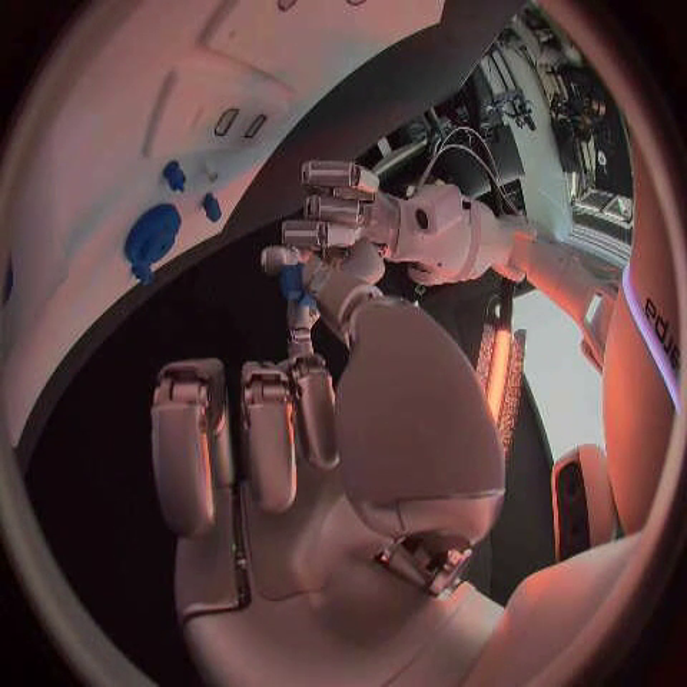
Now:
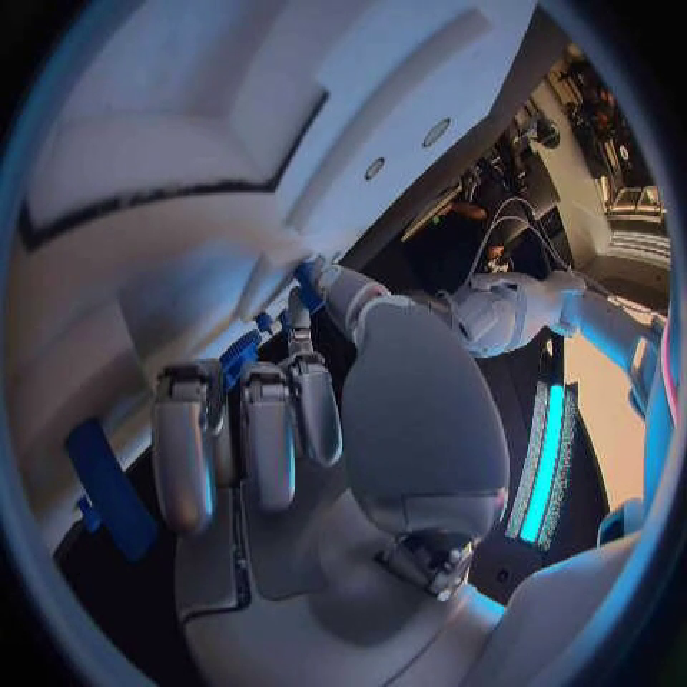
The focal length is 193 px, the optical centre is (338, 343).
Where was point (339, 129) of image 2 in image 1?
out of view
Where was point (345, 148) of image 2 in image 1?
out of view
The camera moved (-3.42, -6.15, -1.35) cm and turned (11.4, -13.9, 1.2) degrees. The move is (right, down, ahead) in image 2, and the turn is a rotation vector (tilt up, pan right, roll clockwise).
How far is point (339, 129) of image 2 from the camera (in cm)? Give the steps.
Same point in image 1: out of view, so can't triangulate
Depth ≈ 5.5 cm
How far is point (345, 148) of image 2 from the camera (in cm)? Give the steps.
Same point in image 1: out of view, so can't triangulate
Depth ≈ 6.1 cm
